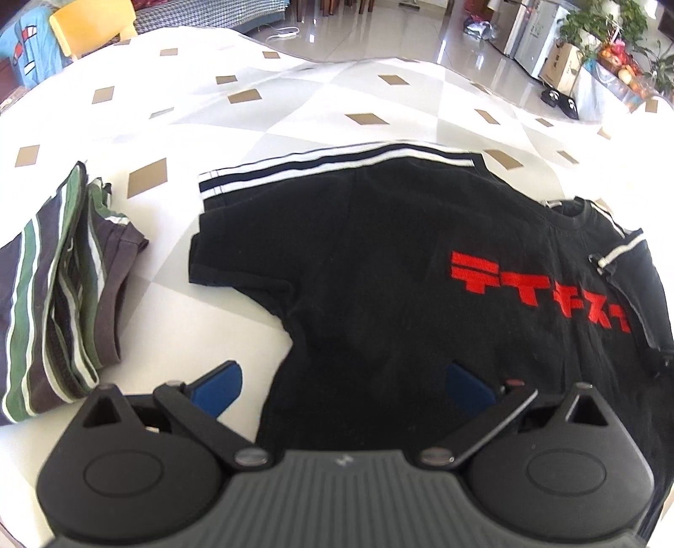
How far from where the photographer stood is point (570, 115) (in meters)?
1.27

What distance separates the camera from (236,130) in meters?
0.29

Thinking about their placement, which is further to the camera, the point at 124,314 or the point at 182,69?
the point at 182,69

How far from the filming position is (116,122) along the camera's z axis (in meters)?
0.37

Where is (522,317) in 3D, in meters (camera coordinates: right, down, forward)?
(0.128, 0.020, 0.200)

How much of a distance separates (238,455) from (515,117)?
0.70 meters

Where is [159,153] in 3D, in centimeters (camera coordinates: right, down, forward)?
(-19.3, -14.2, 26.4)

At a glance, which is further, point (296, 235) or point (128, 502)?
point (296, 235)

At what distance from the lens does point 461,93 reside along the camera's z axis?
18.39 inches

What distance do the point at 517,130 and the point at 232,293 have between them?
0.54 metres

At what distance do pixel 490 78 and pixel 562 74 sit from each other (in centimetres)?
50.0

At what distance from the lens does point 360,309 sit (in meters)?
0.19

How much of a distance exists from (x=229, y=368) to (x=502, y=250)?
21.1 cm

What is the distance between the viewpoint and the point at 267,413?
0.501 feet

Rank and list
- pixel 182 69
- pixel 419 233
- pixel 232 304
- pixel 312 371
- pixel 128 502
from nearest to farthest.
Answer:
pixel 128 502, pixel 312 371, pixel 232 304, pixel 419 233, pixel 182 69

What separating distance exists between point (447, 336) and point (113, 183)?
32.9 cm

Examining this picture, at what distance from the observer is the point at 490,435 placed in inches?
2.64

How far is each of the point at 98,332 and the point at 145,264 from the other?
0.07 metres

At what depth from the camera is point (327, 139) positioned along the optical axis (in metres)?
0.29

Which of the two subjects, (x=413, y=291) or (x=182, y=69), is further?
(x=182, y=69)

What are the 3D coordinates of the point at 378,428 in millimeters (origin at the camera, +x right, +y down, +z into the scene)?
(18, 74, 156)

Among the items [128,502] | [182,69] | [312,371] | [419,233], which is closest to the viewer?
[128,502]

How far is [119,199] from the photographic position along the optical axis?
0.23 metres
